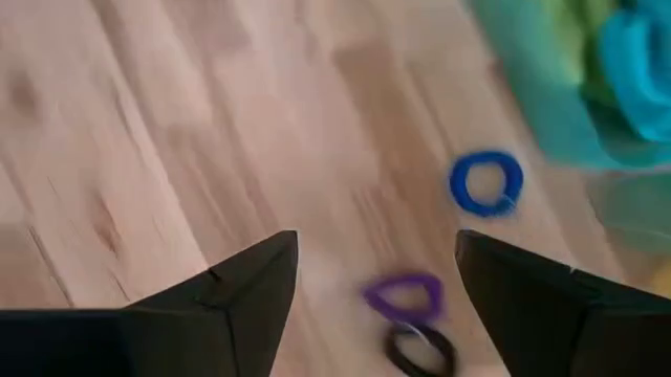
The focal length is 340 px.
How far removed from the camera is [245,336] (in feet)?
0.21

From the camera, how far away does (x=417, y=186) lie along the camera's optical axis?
247 millimetres

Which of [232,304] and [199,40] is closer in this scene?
[232,304]

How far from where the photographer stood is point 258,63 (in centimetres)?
26.7

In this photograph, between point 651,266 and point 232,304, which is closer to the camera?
point 232,304

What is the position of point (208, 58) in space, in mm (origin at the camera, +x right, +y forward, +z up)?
(-106, 271, 105)

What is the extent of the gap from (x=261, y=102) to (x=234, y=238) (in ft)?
0.34

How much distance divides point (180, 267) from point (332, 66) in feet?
0.62

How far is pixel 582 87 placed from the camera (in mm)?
214

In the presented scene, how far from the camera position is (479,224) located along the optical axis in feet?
0.79

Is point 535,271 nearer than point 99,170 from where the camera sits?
Yes

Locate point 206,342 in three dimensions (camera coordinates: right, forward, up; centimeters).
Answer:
(-2.0, 5.0, -2.2)

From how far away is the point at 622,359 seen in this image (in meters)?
0.05

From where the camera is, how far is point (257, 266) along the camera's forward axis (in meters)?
0.08

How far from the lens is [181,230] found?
25.3cm

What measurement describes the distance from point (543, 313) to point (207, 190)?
236mm

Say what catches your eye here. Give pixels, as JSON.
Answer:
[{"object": "black ring", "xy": [420, 351]}, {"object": "purple ring", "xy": [404, 298]}, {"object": "blue ring", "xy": [485, 183]}]

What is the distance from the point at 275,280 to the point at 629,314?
0.222 feet
